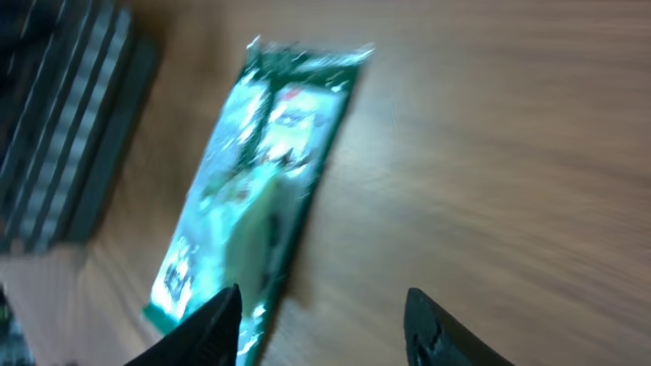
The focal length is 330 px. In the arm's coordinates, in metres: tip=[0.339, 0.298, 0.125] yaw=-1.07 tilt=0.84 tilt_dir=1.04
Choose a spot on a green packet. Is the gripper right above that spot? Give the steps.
Green packet: at (260, 167)
Spot straight below the gripper: (429, 286)
Gap right in the image ≈ -0.128 m
Gap up in the image ≈ 0.094 m
Image right, in the arm's axes = (cos(yaw), sin(yaw)) = (cos(-1.07), sin(-1.07)) = (0.480, -0.877)
Image up, in the arm's axes = (-sin(yaw), cos(yaw)) = (0.877, 0.480)
Move = gap right · image right + gap up · image up = -0.128 · (0.480, -0.877) + 0.094 · (0.877, 0.480) = (0.021, 0.157) m
Goal = tip + move = (0.339, 0.298) + (0.021, 0.157) = (0.360, 0.455) m
Length of the move = √(0.021² + 0.157²) = 0.158 m
Lined up (within 0.02 m)? 0.158 ≥ 0.02, so no
